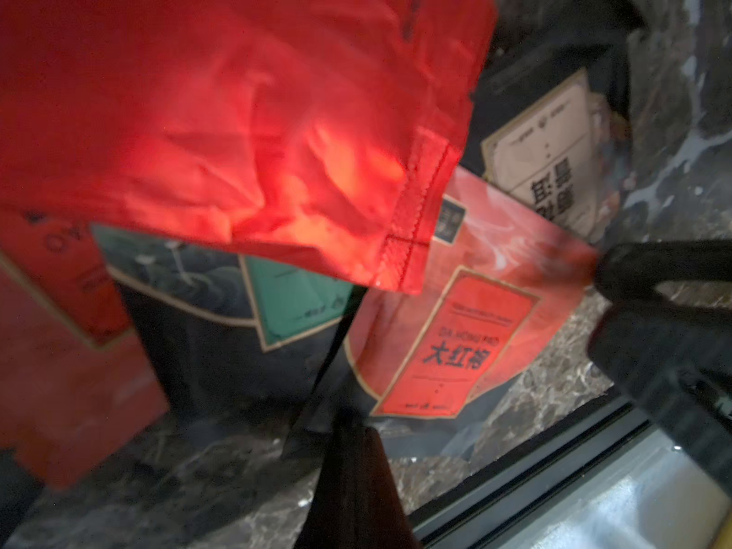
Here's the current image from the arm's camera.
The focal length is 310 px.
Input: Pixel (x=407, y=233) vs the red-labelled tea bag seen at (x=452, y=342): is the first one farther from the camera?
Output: no
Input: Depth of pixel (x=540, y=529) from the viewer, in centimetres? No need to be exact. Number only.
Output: 18
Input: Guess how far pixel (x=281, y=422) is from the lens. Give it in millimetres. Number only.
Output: 84
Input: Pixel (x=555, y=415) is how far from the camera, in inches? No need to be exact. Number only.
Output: 6
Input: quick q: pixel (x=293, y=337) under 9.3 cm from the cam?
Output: yes
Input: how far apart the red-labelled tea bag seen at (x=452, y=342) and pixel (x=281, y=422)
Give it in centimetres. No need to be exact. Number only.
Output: 5
